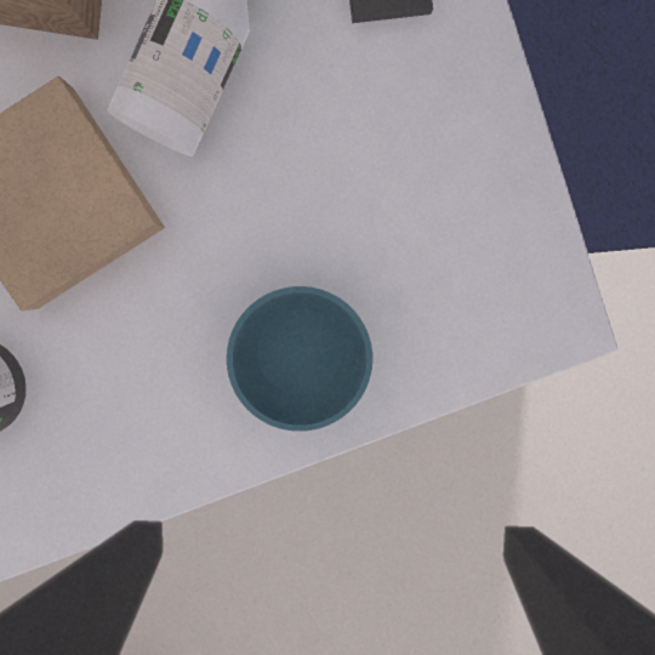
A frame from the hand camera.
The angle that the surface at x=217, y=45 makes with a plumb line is 43 deg.
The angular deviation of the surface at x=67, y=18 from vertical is 0 deg.
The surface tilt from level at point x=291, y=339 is 0 deg.
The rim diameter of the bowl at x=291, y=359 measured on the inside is 82 millimetres.
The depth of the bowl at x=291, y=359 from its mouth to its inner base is 36 millimetres.
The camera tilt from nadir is 6 deg.
